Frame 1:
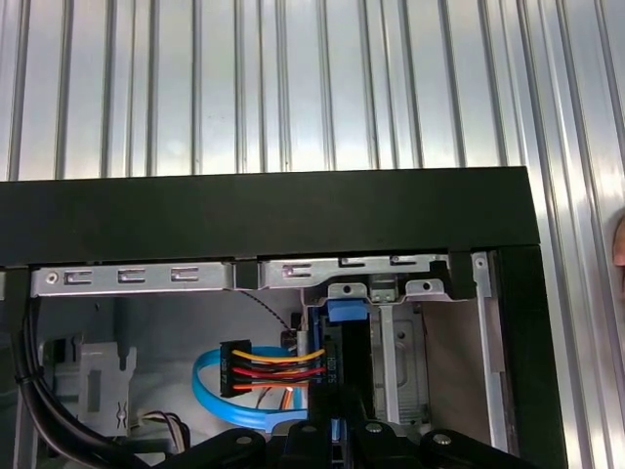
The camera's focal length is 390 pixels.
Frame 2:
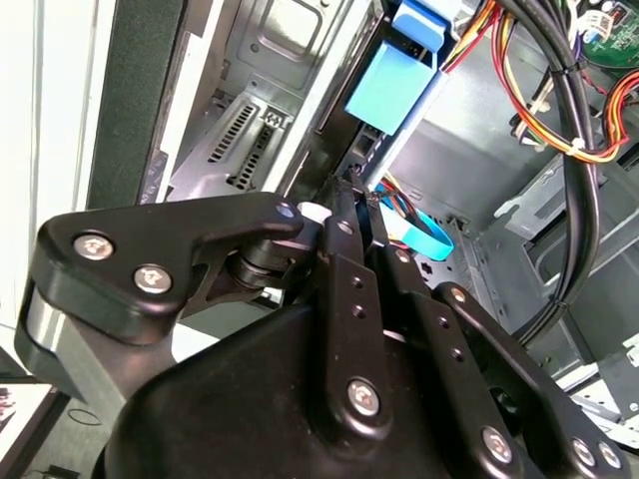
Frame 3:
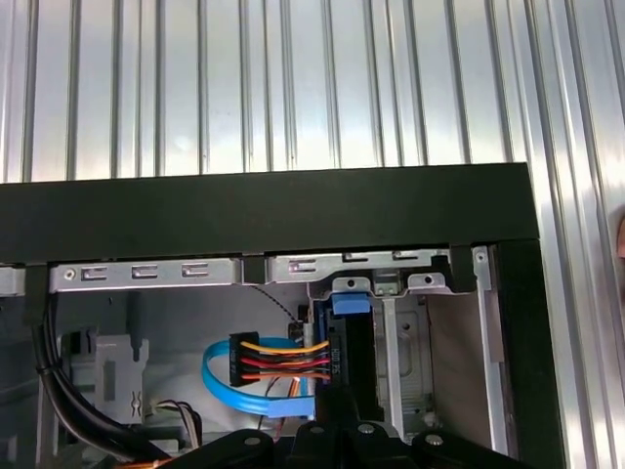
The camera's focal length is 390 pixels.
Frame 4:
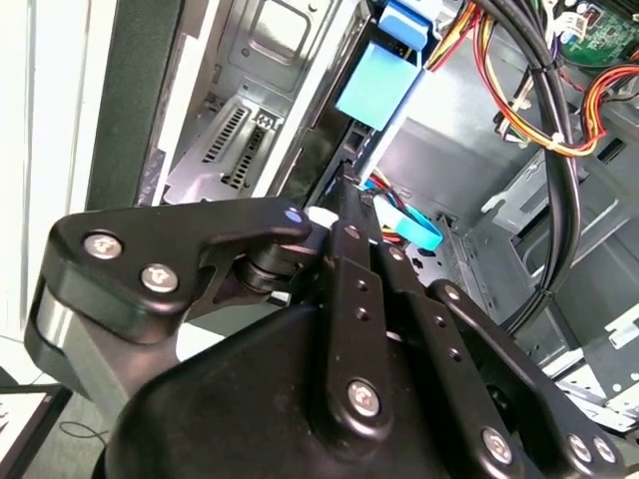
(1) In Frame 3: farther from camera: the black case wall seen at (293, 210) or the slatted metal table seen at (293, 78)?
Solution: The slatted metal table is the farther one.
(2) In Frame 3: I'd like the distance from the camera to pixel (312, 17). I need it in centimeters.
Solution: It's roughly 37.2 cm from the lens.
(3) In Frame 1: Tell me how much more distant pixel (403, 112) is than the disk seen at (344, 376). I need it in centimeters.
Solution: Roughly 18.9 cm farther from the camera.
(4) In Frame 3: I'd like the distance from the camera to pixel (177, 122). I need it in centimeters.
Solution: Looks like 35.7 cm.
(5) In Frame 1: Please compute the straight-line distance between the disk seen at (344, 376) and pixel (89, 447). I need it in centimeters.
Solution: Roughly 14.4 cm in a straight line.
